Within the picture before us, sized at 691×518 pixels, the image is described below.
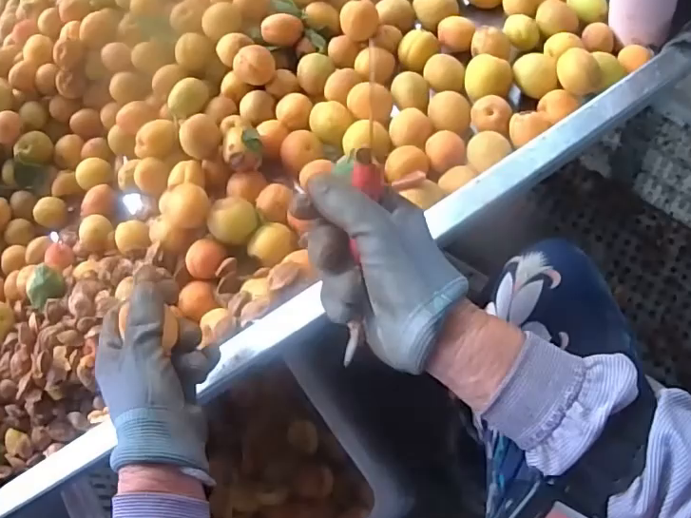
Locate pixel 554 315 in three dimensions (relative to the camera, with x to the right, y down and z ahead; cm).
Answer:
(15.0, 3.9, 39.8)

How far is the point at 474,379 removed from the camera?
0.317m

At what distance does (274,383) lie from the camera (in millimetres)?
747

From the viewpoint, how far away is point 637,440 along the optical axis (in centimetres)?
28.3

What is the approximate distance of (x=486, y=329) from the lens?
0.313 meters

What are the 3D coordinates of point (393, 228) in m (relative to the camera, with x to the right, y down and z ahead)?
(0.026, -0.017, 0.317)

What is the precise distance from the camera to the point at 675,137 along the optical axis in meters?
0.693

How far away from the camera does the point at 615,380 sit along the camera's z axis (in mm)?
298

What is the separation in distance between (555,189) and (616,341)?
0.540 m

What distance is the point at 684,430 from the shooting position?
0.273 m

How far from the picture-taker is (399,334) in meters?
0.321

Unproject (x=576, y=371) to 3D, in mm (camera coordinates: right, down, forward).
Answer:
(131, 62, 306)

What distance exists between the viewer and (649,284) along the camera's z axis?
0.823 meters
